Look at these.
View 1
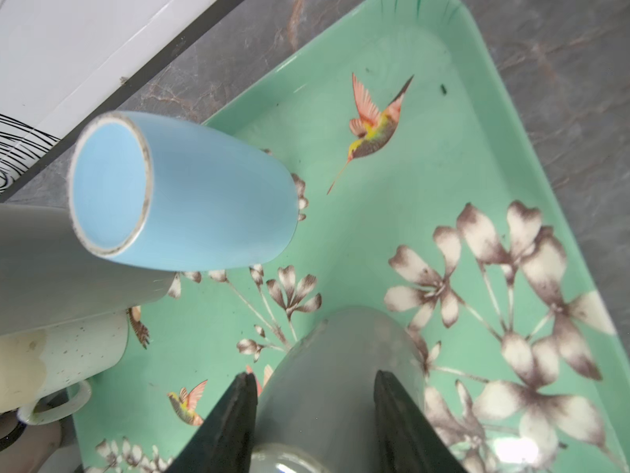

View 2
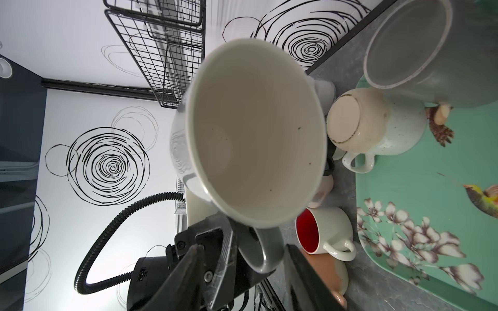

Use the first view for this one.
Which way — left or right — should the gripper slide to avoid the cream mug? right
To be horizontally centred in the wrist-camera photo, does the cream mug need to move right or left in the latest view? left
